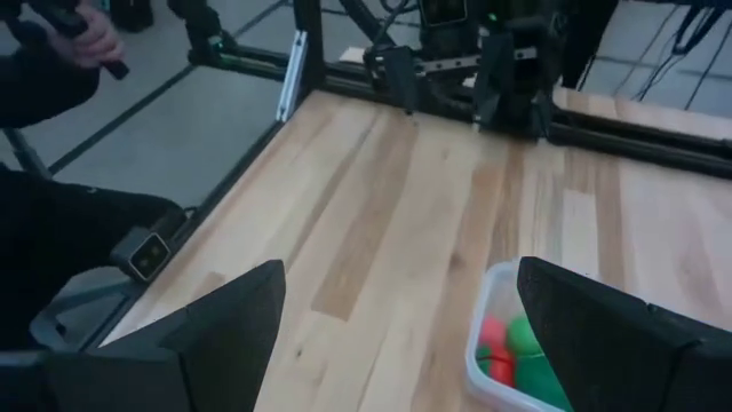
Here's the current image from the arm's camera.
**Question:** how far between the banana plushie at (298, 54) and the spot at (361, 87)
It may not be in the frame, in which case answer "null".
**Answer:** null

